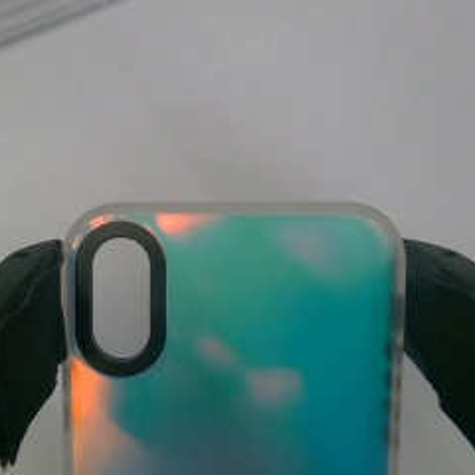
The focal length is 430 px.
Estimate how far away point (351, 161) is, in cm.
18.3
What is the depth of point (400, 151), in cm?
18.6
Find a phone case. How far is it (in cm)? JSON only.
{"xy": [252, 390], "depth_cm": 8.8}
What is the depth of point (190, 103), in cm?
18.9
